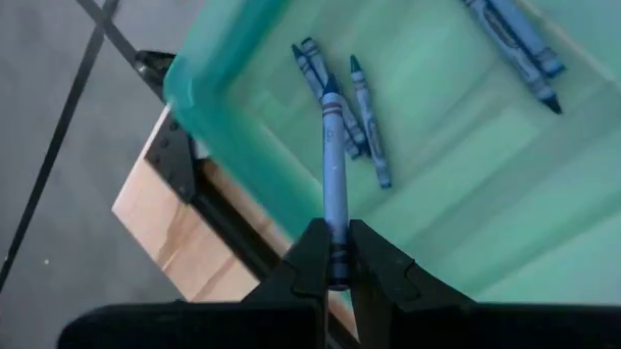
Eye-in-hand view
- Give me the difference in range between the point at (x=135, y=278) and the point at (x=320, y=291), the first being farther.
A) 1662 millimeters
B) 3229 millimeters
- A) 1662 millimeters
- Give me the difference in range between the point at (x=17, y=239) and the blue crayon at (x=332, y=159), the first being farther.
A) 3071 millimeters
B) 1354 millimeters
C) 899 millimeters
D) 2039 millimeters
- D) 2039 millimeters
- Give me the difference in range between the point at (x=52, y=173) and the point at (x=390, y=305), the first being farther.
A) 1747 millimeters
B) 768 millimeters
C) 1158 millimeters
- A) 1747 millimeters
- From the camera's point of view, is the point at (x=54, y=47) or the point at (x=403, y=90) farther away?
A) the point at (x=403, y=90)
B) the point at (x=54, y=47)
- B) the point at (x=54, y=47)
